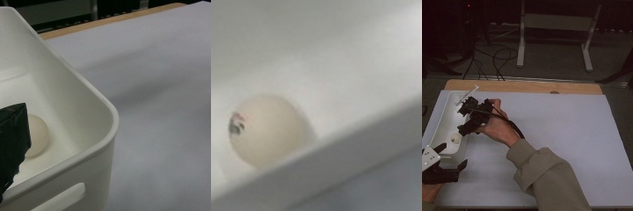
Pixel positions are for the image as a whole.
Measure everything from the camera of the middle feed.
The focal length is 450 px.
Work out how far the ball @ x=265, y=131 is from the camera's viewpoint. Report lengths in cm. About 26.1 cm.
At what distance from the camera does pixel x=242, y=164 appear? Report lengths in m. 0.264 m or so.
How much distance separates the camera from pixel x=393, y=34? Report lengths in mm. Around 305 mm.
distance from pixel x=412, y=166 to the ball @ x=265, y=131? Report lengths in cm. Best guess: 9.0 cm.
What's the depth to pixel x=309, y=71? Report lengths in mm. Roughly 291 mm from the viewpoint.
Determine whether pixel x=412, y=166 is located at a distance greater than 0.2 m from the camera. yep
